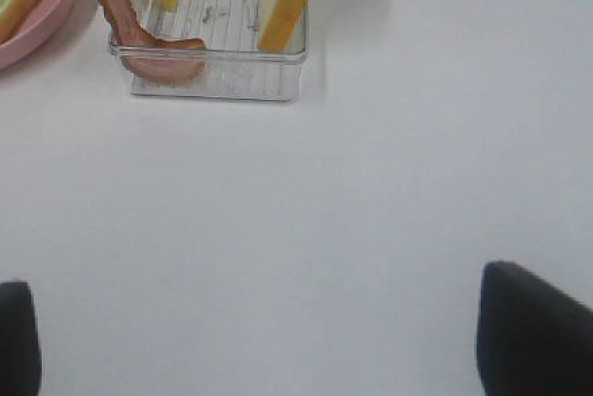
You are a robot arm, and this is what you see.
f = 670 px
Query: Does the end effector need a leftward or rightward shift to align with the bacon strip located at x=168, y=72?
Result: left
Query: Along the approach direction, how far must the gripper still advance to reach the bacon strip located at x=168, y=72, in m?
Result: 0.351
